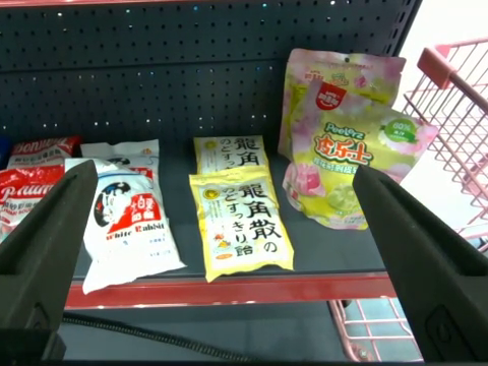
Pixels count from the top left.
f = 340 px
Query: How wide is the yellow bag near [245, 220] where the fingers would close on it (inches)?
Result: 4.1 in
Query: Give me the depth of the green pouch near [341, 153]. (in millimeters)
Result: 390 mm
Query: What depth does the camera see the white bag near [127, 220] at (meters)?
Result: 0.407 m
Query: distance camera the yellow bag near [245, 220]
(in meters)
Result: 0.434 m
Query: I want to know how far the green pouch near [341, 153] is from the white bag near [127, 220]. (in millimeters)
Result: 265 mm
